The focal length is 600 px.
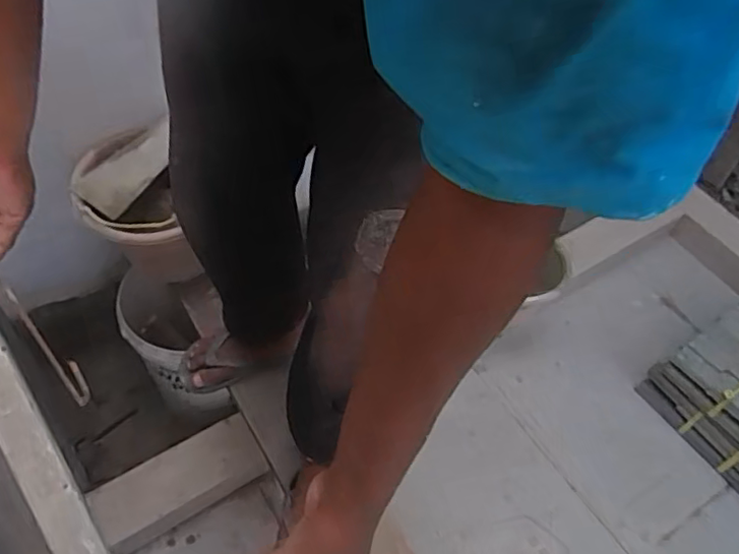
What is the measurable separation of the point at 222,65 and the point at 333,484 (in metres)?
0.419

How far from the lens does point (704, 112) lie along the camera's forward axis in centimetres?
22.0

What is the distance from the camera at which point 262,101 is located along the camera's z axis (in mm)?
596

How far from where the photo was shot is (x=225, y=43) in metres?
0.578

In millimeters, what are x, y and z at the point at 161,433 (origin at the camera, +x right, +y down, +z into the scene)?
(-469, 353, 1324)

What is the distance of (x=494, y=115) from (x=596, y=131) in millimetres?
36

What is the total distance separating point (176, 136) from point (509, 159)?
0.488 m

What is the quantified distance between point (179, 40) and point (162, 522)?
976 mm

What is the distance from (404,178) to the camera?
0.453 m

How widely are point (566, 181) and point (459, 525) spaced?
1170mm

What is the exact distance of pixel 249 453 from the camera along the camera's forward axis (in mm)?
1252

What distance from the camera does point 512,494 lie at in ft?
4.256

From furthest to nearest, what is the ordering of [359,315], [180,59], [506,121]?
[180,59] → [359,315] → [506,121]

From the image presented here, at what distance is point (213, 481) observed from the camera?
123.9cm

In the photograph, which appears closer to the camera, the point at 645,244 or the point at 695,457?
the point at 695,457

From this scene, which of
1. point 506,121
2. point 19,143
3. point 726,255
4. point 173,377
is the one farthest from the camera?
point 726,255

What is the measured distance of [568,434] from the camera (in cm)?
136.9

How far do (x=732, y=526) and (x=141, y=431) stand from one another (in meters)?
1.272

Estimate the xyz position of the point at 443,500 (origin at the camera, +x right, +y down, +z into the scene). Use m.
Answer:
(0.159, 0.485, 1.287)

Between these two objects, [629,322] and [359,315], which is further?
[629,322]

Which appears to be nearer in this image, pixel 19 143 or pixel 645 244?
pixel 19 143

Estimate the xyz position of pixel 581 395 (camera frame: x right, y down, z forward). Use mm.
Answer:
(500, 283, 1429)

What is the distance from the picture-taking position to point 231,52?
58.1cm
